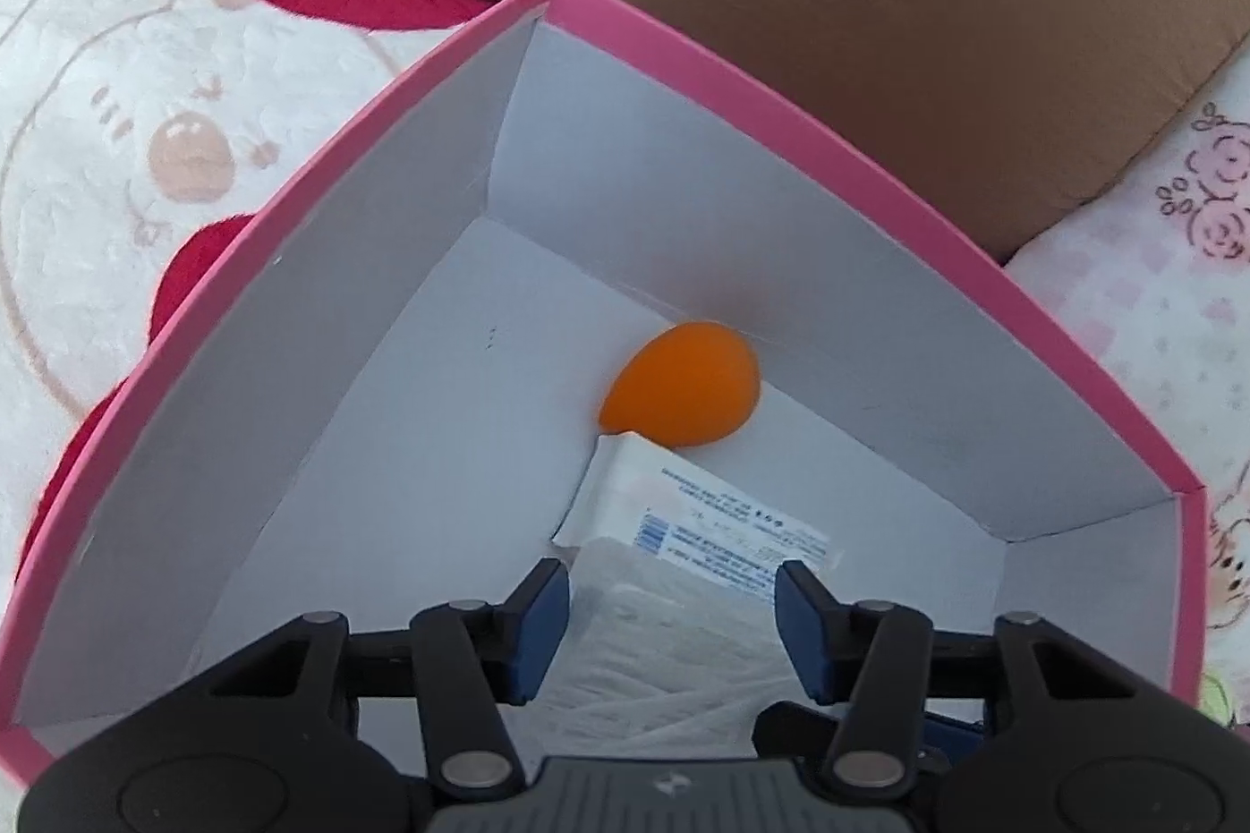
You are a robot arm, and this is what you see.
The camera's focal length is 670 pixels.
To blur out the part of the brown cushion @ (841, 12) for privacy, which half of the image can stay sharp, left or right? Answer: Left
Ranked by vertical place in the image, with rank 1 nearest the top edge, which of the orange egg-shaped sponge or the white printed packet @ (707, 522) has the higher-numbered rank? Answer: The white printed packet
